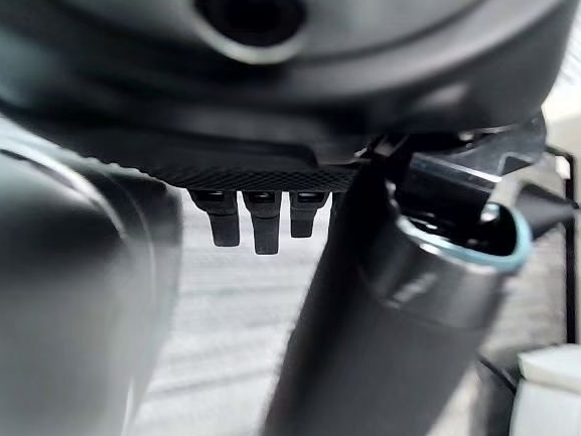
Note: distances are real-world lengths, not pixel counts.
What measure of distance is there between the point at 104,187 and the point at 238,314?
1.561ft

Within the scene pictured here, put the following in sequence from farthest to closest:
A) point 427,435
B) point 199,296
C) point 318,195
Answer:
1. point 199,296
2. point 318,195
3. point 427,435

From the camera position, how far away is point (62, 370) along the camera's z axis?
0.148 metres

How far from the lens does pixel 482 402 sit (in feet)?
2.759

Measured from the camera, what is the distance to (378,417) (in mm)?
68

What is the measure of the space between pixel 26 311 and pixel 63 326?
1.6 cm

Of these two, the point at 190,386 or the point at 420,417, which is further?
the point at 190,386

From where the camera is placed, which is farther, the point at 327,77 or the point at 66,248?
the point at 66,248

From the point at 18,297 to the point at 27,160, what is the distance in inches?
2.31

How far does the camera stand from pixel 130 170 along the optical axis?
159 millimetres

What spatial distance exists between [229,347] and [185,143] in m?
0.585

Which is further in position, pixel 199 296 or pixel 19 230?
pixel 199 296

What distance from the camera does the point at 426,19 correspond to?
4.3 centimetres

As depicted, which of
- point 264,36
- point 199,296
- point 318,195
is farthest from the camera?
point 199,296

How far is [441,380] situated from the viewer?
2.45 inches

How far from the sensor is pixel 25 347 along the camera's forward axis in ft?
0.445

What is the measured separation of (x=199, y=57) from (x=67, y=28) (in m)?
0.018

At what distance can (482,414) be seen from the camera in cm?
84.4

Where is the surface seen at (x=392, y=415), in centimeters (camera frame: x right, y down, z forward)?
(2.3, 4.5, 6.7)

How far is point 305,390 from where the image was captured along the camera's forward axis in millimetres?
75

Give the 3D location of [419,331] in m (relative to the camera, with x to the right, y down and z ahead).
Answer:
(0.025, 0.022, 0.058)

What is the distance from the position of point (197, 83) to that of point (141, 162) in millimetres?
33

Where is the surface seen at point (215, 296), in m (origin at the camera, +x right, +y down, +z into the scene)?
(-0.136, 0.144, 0.565)
